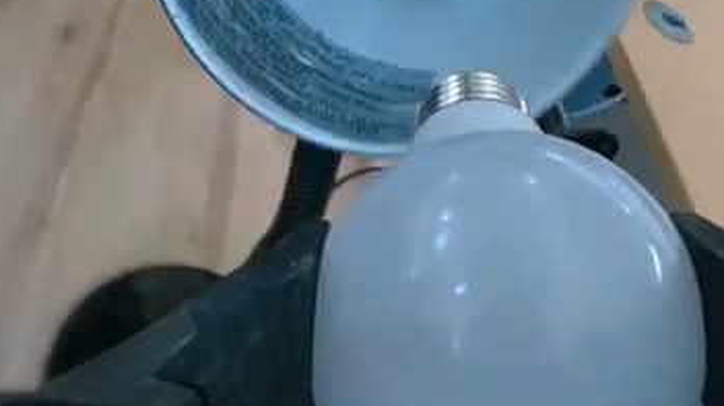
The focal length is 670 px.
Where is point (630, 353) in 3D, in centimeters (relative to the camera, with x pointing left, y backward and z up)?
(-3.3, -8.2, -1.9)

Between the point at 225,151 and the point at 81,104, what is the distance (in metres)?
0.104

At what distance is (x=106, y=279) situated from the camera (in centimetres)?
42.9

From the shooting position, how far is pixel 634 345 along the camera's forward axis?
8.3cm

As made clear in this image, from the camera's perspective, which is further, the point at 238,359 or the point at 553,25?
the point at 553,25

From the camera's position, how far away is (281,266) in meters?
0.090

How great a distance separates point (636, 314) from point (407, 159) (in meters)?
0.039

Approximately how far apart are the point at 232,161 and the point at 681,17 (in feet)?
2.154

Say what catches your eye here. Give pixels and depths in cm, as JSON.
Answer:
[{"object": "shade", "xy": [267, 17], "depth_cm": 20.5}, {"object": "bulb", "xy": [491, 328], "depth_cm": 8.3}]

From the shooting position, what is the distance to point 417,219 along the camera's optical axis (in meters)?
0.090

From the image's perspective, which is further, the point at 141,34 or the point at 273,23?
the point at 141,34

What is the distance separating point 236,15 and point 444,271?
0.136 meters

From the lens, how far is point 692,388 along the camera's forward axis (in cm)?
8.7

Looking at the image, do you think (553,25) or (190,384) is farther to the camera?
(553,25)

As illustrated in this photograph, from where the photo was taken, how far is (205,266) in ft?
1.500

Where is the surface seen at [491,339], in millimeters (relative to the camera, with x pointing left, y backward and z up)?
(-16, -83, -17)

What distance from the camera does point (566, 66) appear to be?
0.651ft

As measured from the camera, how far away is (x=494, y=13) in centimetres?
21.7
